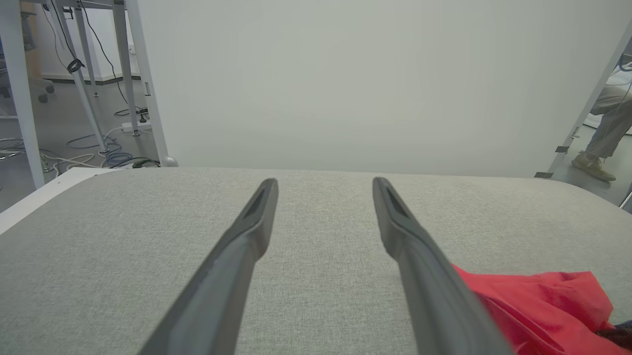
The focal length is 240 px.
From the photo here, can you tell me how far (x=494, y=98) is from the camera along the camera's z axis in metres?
0.63

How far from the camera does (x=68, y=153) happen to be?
121.2 centimetres

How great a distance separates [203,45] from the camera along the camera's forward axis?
56.8 cm

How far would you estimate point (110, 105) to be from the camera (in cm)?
185.0

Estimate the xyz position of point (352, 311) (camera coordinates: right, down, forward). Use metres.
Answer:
(0.034, 0.134, 0.224)

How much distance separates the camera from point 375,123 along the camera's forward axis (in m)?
0.67

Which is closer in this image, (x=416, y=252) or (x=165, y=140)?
(x=416, y=252)

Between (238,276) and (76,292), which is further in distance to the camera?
(76,292)

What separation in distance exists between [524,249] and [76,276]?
0.53 metres

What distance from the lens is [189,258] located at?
0.858ft

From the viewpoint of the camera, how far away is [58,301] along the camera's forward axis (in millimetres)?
208

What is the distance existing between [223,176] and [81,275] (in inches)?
9.13

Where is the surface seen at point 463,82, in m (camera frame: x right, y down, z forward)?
(0.379, -0.222, 0.612)

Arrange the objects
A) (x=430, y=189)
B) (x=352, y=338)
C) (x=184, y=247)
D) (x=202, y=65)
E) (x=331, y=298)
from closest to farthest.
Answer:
(x=352, y=338), (x=331, y=298), (x=184, y=247), (x=430, y=189), (x=202, y=65)

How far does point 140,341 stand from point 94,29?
9.755ft

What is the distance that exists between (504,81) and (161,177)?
81.7cm

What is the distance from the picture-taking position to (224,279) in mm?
64

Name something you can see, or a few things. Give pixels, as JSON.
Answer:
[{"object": "garment", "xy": [538, 310]}]
